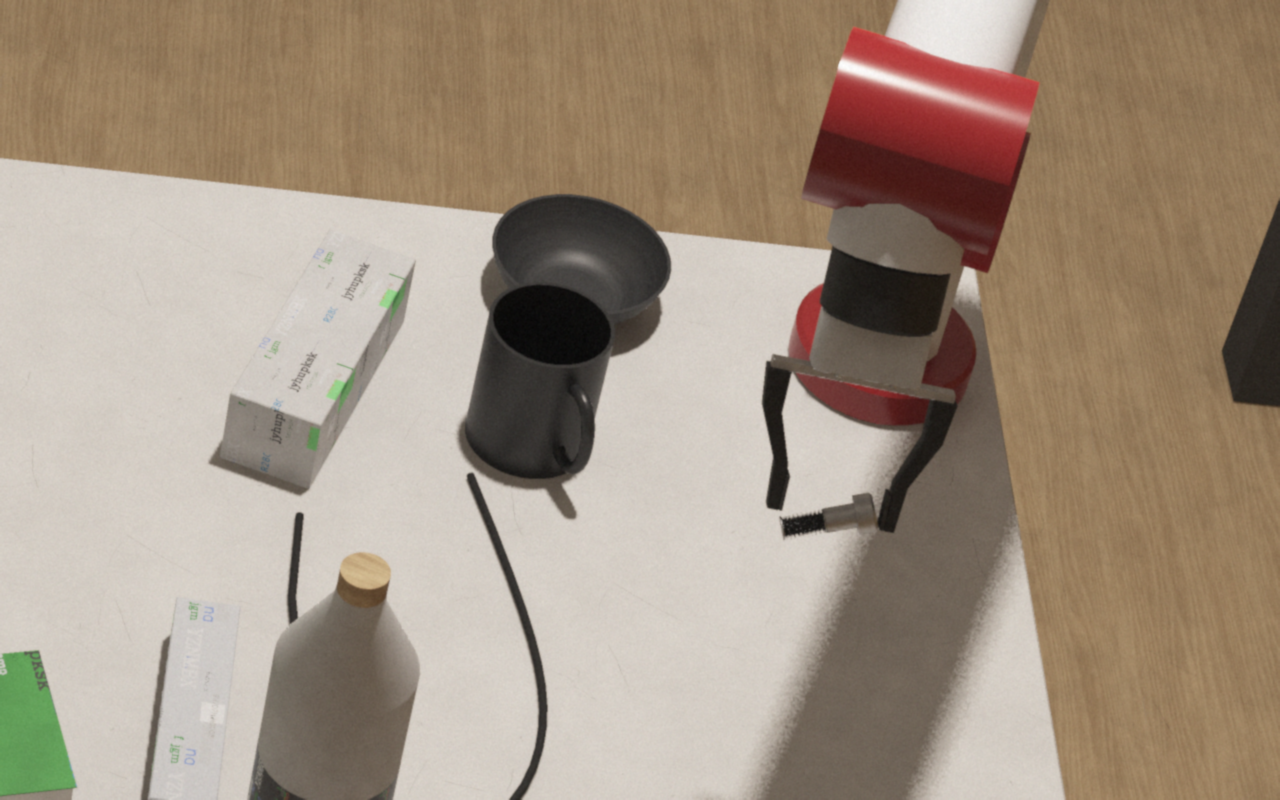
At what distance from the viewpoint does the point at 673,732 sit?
2731 mm

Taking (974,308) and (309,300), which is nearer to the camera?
(309,300)

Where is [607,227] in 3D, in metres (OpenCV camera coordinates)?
(-0.025, -0.131, 3.070)

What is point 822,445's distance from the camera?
2.97m

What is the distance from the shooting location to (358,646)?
2.36 meters

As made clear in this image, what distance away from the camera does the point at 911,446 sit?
2.99 m

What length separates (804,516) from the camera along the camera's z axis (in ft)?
8.03

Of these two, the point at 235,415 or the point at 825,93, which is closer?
the point at 235,415

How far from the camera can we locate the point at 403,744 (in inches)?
95.59

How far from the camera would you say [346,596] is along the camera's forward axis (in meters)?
2.35

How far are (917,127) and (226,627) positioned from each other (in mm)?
631

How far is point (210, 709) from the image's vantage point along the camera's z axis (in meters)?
2.62

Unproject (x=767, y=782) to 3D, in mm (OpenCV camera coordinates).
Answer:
(86, 257, 2714)

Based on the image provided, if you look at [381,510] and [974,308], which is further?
[974,308]

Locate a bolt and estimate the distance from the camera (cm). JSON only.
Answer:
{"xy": [834, 518], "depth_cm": 244.3}

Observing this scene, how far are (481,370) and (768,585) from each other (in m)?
0.25

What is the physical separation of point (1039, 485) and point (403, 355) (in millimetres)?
1311

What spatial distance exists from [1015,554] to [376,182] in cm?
151.0
